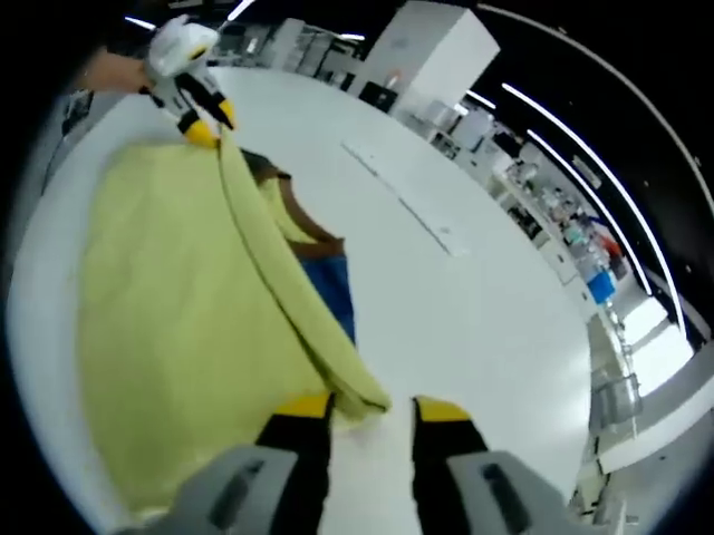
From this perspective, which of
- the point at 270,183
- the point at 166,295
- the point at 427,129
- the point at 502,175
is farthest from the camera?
the point at 427,129

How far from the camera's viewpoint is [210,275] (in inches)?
5.23

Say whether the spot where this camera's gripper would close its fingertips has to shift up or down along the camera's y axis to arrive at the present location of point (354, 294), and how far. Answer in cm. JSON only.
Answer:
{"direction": "up", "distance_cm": 4.8}

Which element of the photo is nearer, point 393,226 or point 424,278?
point 424,278

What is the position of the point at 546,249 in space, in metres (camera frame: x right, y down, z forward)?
(1.570, -0.324, 1.610)

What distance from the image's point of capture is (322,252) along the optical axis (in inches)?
7.35

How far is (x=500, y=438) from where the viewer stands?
0.16 meters

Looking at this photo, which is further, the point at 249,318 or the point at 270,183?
the point at 270,183

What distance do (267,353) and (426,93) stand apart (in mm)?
3078

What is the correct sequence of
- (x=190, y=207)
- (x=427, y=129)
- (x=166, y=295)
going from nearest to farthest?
(x=166, y=295), (x=190, y=207), (x=427, y=129)

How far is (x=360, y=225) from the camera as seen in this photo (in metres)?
0.25

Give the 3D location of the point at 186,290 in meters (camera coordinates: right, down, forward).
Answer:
(-0.118, 0.003, 0.120)

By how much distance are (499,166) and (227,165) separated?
236.9 centimetres

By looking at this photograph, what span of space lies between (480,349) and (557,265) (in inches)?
81.27

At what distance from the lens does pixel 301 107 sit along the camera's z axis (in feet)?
1.55

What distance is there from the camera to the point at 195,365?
100 mm

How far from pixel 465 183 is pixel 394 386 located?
70.3 centimetres

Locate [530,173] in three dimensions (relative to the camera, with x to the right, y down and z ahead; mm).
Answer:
(3814, -2644, 4046)

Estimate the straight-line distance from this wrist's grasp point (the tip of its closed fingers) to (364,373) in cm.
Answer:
1.5

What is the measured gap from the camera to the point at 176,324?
10.5 centimetres

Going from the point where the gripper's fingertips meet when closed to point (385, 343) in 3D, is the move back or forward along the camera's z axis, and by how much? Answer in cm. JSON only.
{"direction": "forward", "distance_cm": 4.4}

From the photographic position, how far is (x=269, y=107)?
393mm

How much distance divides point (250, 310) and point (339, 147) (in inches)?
14.01

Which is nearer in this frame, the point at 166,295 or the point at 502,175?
the point at 166,295

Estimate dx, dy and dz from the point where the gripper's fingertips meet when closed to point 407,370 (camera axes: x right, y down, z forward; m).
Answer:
(0.019, 0.008, 0.038)

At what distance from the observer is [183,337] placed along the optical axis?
0.341ft

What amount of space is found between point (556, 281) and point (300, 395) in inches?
31.79
